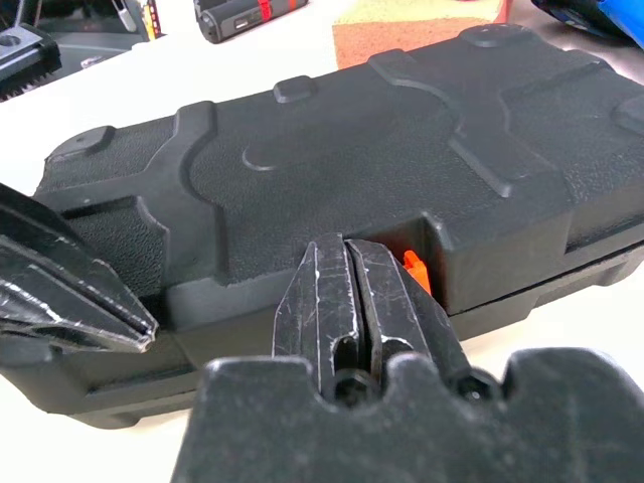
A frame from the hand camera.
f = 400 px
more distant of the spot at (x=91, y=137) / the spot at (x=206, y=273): the spot at (x=91, y=137)
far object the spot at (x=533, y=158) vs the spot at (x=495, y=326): the spot at (x=495, y=326)
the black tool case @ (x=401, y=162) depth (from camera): 127 millimeters
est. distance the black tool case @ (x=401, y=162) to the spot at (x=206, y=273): 69 millimeters
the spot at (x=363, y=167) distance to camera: 129 millimeters
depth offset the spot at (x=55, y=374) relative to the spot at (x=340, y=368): 45 millimeters
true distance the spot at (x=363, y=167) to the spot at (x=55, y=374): 108 millimeters
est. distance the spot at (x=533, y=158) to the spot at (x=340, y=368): 92 millimeters
